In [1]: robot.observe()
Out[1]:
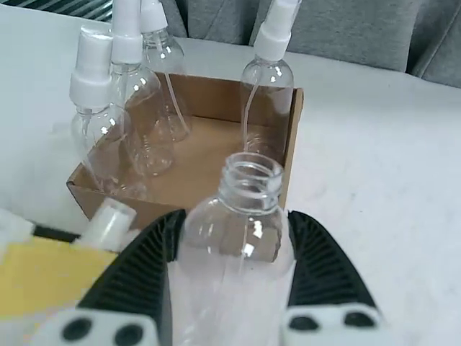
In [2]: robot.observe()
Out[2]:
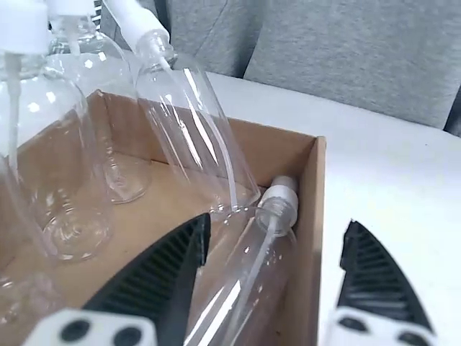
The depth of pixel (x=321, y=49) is 30.5 centimeters.
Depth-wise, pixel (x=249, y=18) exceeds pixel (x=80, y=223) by 14.3 centimeters.
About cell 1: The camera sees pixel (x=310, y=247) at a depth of 10.7 centimeters.
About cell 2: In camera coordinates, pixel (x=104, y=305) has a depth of 7.9 centimeters.
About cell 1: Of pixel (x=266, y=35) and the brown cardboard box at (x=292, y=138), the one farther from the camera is the brown cardboard box at (x=292, y=138).
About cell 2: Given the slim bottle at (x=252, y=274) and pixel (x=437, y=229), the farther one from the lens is pixel (x=437, y=229).
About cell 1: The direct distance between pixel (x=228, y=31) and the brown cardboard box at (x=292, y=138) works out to 27.7 centimeters.
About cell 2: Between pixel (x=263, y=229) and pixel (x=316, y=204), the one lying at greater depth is pixel (x=263, y=229).
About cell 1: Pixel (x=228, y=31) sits 46.1 centimeters from the camera.
